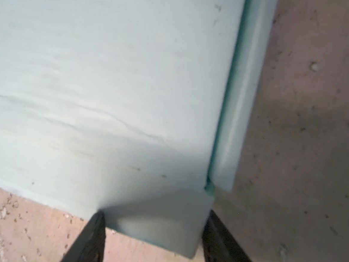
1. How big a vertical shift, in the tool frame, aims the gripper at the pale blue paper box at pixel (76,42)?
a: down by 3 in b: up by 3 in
b: up by 3 in
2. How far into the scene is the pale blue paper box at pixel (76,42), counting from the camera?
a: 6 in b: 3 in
b: 3 in
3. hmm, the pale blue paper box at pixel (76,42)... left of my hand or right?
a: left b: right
a: left
